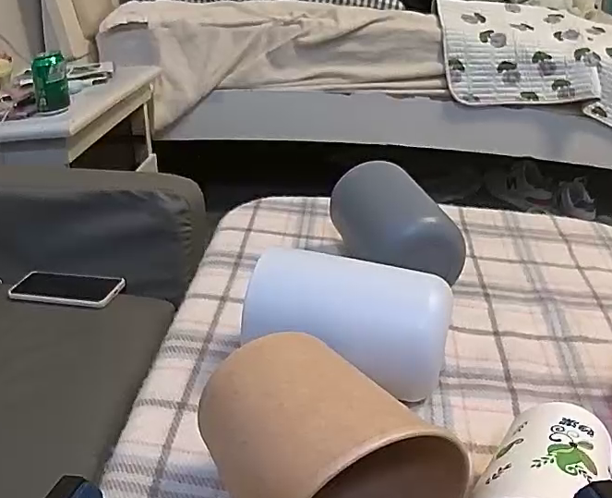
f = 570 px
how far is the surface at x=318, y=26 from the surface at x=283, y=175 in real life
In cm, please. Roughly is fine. Just about 60 centimeters.
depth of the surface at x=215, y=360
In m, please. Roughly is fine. Roughly 0.33 meters from the viewpoint.
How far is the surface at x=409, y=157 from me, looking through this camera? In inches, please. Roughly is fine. Approximately 71 inches.
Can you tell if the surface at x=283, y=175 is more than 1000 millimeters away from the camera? yes
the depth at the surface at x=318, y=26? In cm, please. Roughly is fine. The surface at x=318, y=26 sits about 135 centimeters away.
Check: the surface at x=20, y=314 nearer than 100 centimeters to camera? yes
